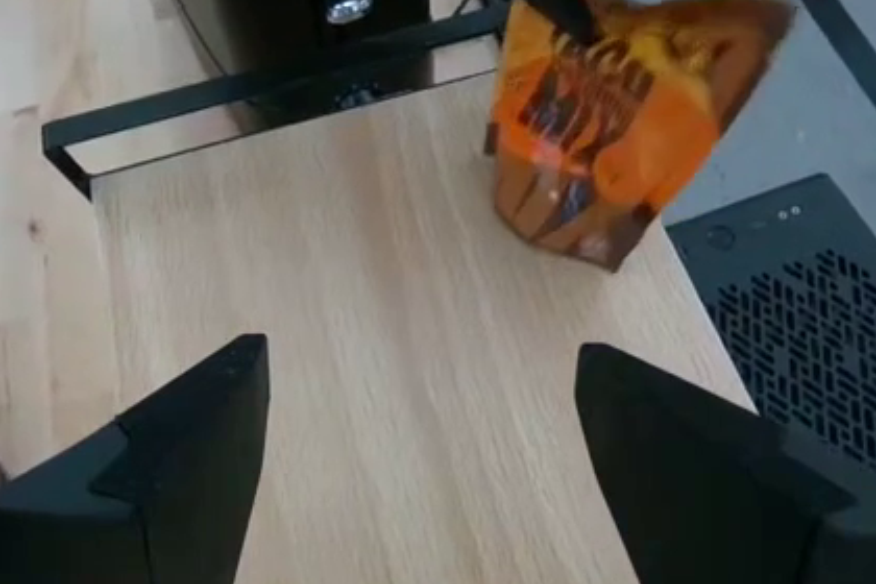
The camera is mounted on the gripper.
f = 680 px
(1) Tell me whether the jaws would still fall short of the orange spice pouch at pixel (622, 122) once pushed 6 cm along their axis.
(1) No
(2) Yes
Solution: (2)
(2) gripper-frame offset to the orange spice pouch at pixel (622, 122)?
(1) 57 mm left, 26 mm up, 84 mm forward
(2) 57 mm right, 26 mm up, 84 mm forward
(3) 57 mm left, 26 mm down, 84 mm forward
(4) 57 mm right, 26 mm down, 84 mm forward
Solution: (2)
